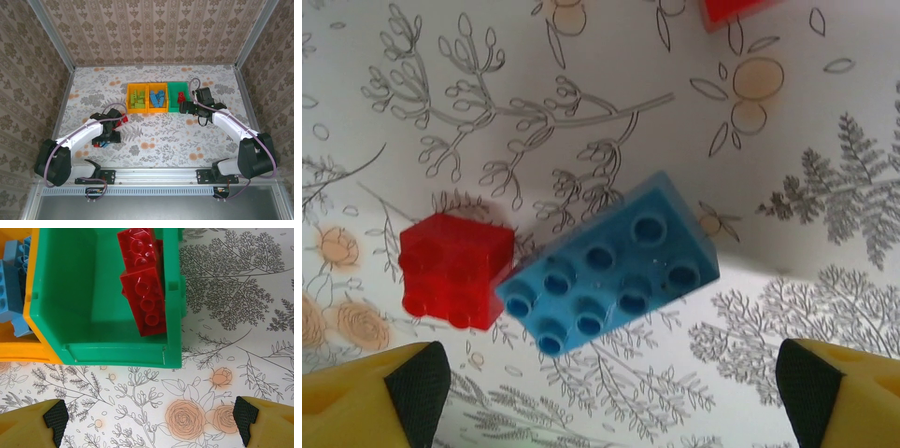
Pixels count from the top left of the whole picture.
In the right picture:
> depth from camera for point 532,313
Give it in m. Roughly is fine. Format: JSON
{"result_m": 0.12}
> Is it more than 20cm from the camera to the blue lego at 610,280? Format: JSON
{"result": false}
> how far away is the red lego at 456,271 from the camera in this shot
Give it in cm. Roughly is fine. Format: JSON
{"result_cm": 12}
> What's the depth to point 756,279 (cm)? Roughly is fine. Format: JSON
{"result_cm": 12}
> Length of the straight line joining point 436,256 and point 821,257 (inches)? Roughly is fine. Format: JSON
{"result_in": 5}
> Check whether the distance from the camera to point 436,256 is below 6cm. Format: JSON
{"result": false}
